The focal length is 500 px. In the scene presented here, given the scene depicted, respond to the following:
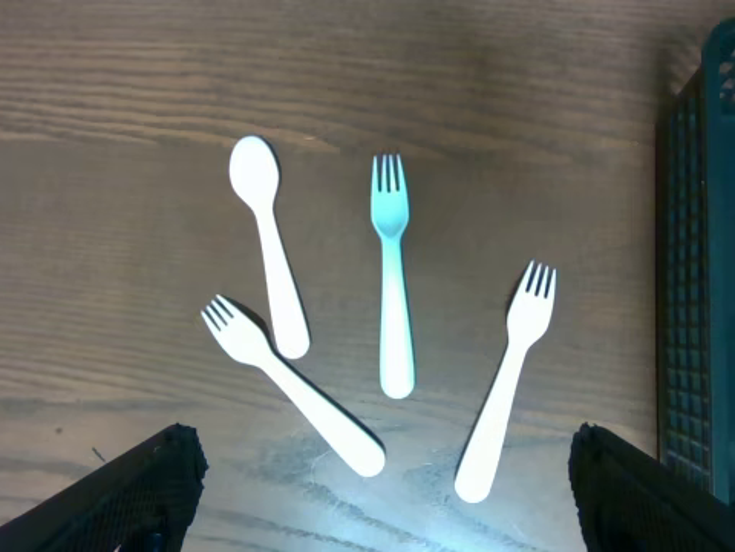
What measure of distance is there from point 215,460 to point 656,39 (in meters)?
0.419

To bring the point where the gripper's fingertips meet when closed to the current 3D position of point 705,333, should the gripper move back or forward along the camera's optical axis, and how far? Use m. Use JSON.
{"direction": "forward", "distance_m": 0.147}

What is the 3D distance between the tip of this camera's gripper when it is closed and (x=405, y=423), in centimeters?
24.0

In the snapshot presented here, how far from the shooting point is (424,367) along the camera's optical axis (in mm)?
328

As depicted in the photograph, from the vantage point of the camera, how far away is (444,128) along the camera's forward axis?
1.136 feet

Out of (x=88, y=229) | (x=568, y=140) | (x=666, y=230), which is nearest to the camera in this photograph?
(x=666, y=230)

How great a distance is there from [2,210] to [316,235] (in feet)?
0.779

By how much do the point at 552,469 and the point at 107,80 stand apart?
1.373ft

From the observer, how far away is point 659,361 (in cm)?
31.1

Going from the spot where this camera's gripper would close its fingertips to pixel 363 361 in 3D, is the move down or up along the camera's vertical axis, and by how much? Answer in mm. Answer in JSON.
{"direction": "down", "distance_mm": 23}

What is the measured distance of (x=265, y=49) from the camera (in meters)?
0.367

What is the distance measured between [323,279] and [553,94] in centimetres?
20.5

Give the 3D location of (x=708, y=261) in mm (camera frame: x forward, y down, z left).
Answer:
(245, -7, -173)

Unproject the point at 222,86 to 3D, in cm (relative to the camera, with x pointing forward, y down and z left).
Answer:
(36.7, -13.9, 10.6)

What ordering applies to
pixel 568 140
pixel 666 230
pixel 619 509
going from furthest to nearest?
pixel 568 140 > pixel 666 230 > pixel 619 509

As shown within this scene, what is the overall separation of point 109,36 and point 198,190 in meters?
0.145

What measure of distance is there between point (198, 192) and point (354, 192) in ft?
0.369

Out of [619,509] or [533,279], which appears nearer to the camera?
[619,509]

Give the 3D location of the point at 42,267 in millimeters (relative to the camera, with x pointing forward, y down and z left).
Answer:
(364, -6, 235)

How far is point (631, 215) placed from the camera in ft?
1.070

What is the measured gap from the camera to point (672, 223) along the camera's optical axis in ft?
0.975

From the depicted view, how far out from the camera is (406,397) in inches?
12.87

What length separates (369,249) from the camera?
13.43 inches

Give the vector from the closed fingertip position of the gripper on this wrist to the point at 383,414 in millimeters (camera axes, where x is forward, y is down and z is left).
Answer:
(232, 57, -9)

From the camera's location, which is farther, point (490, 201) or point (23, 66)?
point (23, 66)

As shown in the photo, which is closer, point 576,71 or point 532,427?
point 532,427

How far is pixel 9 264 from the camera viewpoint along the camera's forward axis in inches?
14.43
